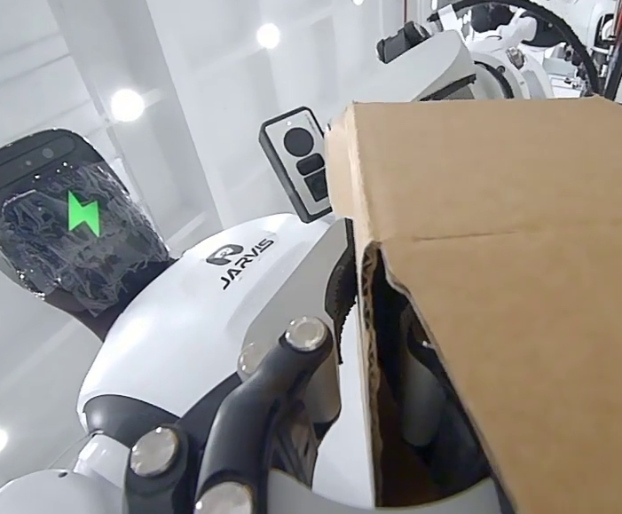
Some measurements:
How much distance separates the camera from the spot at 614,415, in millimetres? Roughly 55 mm from the viewpoint.
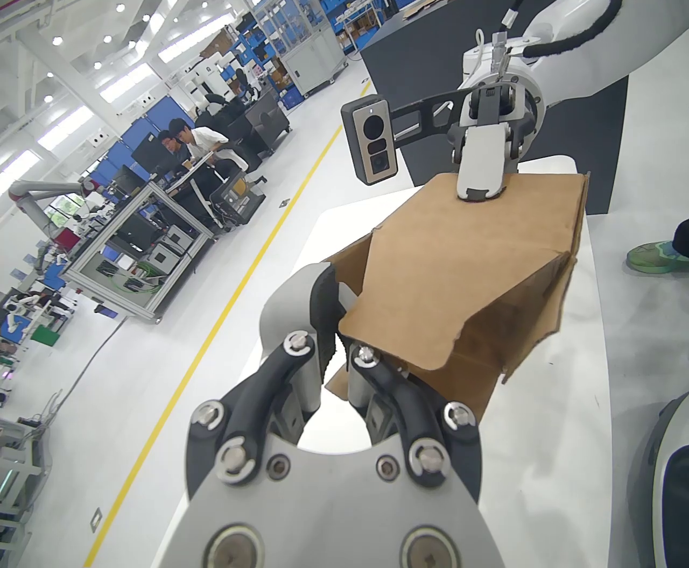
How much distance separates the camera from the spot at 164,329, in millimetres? Roughly 2400 mm from the viewpoint.
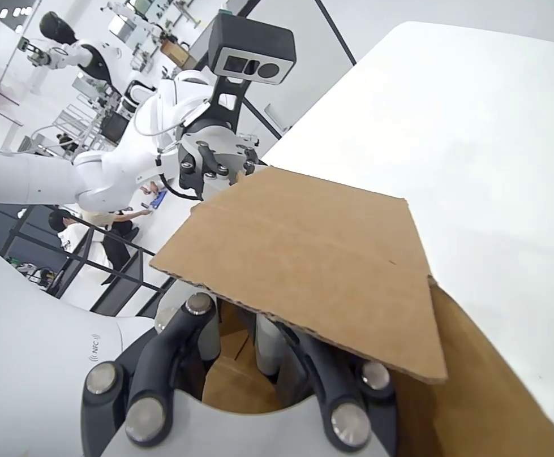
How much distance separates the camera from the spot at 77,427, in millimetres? Roughly 281 mm from the viewpoint.
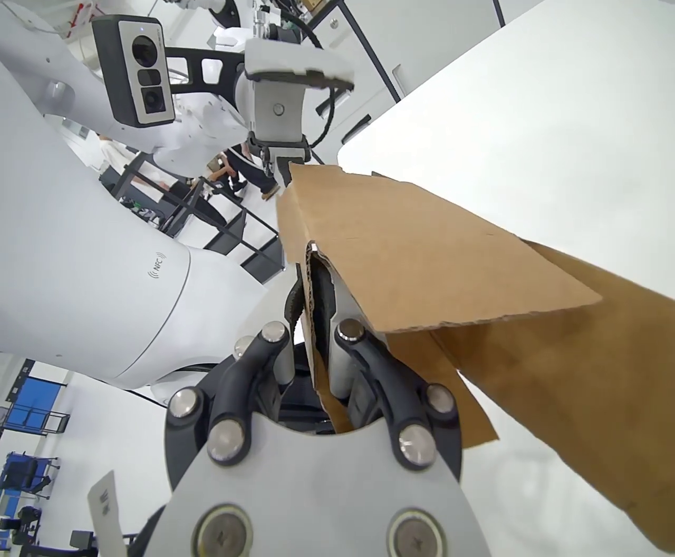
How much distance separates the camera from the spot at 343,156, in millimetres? Roughly 676 mm from the viewpoint.
